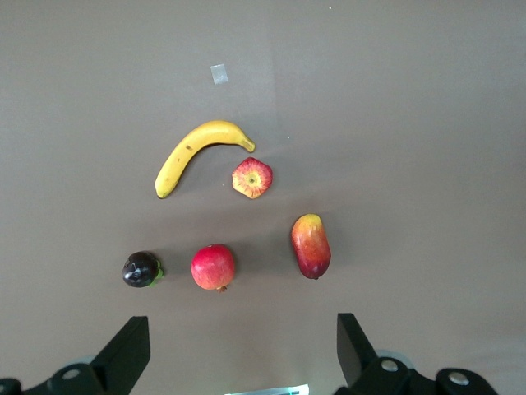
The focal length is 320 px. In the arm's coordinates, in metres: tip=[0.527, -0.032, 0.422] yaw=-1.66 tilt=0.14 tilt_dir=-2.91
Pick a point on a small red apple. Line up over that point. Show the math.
Small red apple: at (252, 178)
Going straight down, the gripper lands at: (249, 190)
Offset right in the picture ≈ 0.006 m
Offset up in the picture ≈ 0.021 m
Picture right, in the arm's axes = (cos(yaw), sin(yaw)) = (cos(-1.66), sin(-1.66)) = (-0.089, -0.996)
Picture up, in the arm's axes = (-sin(yaw), cos(yaw)) = (0.996, -0.089)
Move = offset right × picture right + offset up × picture up = 0.006 × (-0.089, -0.996) + 0.021 × (0.996, -0.089) = (0.020, -0.008) m
Target = tip + move = (0.527, -0.032) + (0.020, -0.008) = (0.547, -0.040) m
Distance to move = √(0.020² + (-0.008)²) = 0.022 m
Lined up to begin with (within 0.02 m)? 0.022 ≥ 0.02, so no
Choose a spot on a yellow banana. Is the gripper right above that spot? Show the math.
Yellow banana: at (186, 151)
Going straight down, the gripper lands at: (249, 190)
Offset right in the picture ≈ -0.102 m
Offset up in the picture ≈ 0.065 m
Picture right, in the arm's axes = (cos(yaw), sin(yaw)) = (cos(-1.66), sin(-1.66)) = (-0.089, -0.996)
Picture up, in the arm's axes = (-sin(yaw), cos(yaw)) = (0.996, -0.089)
Move = offset right × picture right + offset up × picture up = -0.102 × (-0.089, -0.996) + 0.065 × (0.996, -0.089) = (0.074, 0.096) m
Target = tip + move = (0.527, -0.032) + (0.074, 0.096) = (0.601, 0.064) m
Distance to move = √(0.074² + 0.096²) = 0.121 m
Lined up (within 0.02 m)? 0.121 ≥ 0.02, so no
